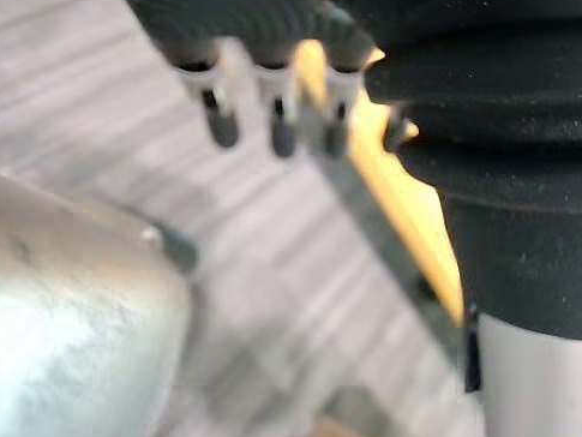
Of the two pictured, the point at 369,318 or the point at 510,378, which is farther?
the point at 369,318

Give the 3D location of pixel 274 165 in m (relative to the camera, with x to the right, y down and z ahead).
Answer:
(-0.029, -0.091, 0.618)

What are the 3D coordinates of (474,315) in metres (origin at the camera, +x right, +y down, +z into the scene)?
(0.038, 0.020, 0.075)

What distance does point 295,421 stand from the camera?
22.64 inches

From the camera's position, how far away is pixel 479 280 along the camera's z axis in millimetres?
69

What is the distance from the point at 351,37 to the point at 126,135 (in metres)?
0.495

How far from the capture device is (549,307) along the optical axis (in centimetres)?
6.0

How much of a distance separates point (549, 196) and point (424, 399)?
762 mm

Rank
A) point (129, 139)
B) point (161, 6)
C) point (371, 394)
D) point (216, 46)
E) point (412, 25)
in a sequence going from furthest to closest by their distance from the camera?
point (371, 394)
point (129, 139)
point (216, 46)
point (161, 6)
point (412, 25)

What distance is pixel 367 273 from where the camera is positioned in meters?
0.676

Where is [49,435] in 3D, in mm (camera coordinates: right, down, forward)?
(-63, 57, 94)

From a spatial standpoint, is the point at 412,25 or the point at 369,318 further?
the point at 369,318

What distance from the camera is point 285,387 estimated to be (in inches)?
22.65

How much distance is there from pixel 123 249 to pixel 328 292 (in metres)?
0.534

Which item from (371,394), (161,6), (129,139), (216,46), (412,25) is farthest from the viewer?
(371,394)

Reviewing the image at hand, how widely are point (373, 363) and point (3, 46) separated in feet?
2.402

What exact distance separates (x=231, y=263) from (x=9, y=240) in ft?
1.557

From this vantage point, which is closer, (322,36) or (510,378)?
(510,378)

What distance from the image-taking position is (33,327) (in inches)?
3.56

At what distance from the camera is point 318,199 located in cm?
64.9

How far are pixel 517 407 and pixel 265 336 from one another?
534 millimetres

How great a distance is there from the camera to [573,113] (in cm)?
5.0

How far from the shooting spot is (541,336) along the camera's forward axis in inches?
2.45
